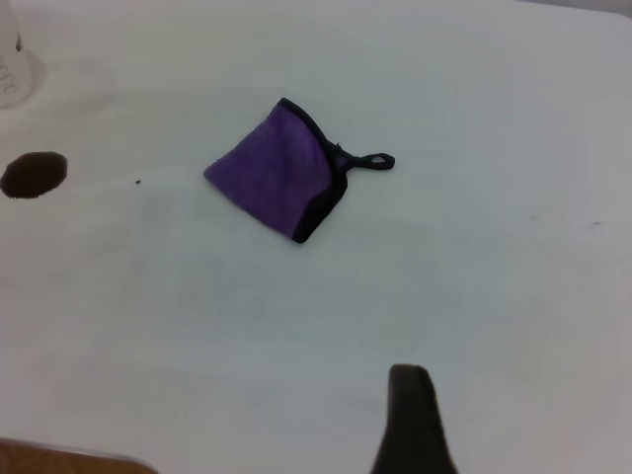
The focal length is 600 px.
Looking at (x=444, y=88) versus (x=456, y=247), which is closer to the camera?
(x=456, y=247)

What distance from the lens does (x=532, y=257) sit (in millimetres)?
541

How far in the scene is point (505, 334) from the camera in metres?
0.503

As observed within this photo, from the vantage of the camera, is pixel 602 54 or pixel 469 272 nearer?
pixel 469 272

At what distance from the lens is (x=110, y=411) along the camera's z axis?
0.461 m

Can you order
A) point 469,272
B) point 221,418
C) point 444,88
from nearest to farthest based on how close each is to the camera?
point 221,418
point 469,272
point 444,88

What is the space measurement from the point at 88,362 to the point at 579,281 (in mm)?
419

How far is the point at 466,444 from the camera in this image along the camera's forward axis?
0.456 meters

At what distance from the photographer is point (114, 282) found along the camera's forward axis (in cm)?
51.7

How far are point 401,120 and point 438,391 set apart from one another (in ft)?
0.928

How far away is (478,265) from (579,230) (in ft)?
0.345

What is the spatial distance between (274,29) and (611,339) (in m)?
0.471

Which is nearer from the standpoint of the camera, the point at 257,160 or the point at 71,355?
the point at 71,355

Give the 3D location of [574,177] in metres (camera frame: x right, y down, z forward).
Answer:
(0.256, -0.063, 0.589)

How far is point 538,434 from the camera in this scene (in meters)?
0.462

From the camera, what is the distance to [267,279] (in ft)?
1.711

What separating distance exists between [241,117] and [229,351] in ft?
0.830

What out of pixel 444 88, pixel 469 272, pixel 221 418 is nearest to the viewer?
pixel 221 418

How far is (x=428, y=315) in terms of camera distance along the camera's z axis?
50.9 centimetres

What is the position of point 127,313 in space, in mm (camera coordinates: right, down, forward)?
(-152, 60, 502)

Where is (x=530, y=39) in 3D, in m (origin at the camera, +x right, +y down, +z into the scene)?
(0.250, -0.231, 0.689)

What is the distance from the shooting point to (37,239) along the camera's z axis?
21.13 inches

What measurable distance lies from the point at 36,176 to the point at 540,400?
48.7cm
